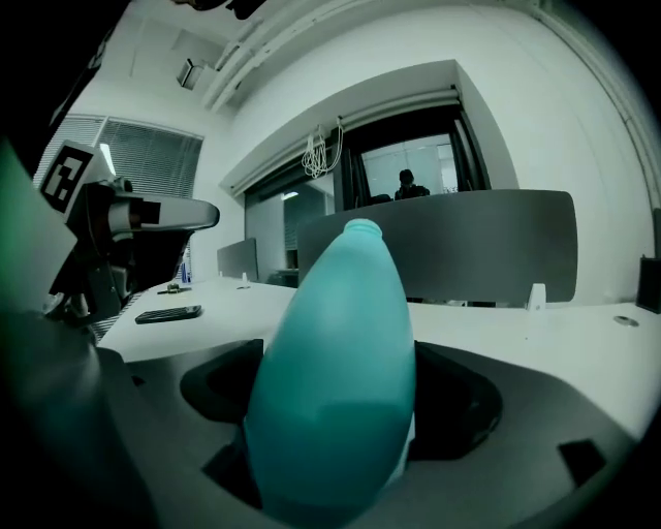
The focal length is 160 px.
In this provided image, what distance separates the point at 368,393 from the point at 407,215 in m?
0.36

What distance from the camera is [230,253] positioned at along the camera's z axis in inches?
38.75

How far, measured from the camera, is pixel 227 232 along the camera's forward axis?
154.4cm

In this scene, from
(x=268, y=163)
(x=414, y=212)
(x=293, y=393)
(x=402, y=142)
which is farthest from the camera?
(x=268, y=163)

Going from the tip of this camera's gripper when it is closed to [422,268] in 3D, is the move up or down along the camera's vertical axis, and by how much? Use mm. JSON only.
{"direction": "up", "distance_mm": 49}

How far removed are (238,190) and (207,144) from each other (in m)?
0.70

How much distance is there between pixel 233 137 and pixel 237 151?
32.3 centimetres

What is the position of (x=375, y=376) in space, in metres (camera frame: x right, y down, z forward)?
(0.016, 0.039, 0.048)

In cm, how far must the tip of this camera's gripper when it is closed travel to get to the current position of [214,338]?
22.9

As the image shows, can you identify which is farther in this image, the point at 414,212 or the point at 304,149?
the point at 304,149

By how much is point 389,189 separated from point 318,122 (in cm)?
65.0

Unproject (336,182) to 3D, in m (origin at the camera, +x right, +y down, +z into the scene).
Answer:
(0.032, -0.504, 0.873)

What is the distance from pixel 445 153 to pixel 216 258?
2209 millimetres

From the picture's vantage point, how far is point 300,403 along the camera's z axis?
0.144 ft

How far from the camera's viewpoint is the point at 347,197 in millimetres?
881

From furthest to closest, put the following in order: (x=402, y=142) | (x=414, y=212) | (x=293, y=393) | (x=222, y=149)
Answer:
(x=222, y=149) > (x=402, y=142) > (x=414, y=212) > (x=293, y=393)

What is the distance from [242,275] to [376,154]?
4.130ft

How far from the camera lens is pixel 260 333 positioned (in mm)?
247

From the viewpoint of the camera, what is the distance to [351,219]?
0.41m

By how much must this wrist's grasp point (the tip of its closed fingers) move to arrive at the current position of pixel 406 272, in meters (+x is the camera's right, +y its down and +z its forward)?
(0.184, -0.039, 0.239)

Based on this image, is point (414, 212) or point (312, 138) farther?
point (312, 138)

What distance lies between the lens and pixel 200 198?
1.27 meters

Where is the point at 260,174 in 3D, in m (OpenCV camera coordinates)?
(-0.620, -0.816, 1.200)

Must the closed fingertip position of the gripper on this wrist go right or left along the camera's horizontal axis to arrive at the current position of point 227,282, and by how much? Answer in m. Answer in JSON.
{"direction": "left", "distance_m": 0.624}

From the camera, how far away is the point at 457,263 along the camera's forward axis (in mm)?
277

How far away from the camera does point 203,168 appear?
1.23m

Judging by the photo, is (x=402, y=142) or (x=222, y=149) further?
(x=222, y=149)
